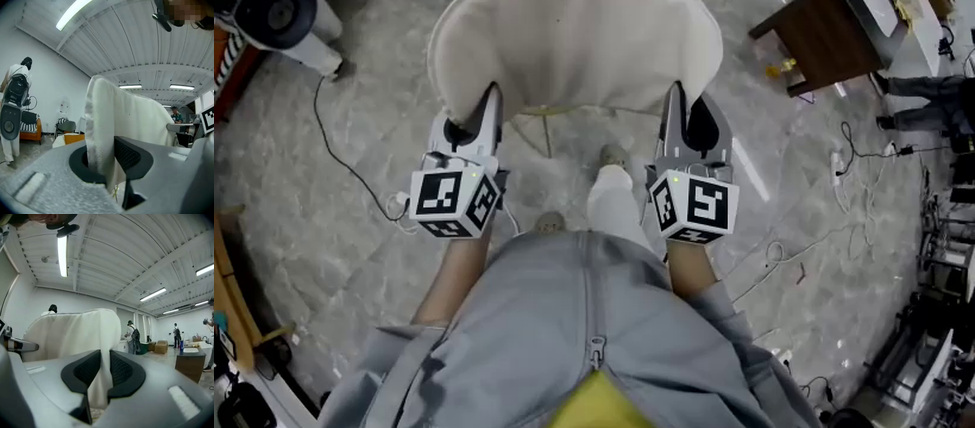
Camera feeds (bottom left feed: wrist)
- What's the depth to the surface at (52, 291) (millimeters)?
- about 1984 millimeters
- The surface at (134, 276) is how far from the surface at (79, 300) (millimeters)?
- about 2232 millimeters
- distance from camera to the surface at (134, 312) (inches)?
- about 153.4 inches
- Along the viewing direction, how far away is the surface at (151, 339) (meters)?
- about 4.059 meters
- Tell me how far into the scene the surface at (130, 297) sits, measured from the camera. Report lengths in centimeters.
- about 295.2 centimeters
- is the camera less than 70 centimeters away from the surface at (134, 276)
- nope
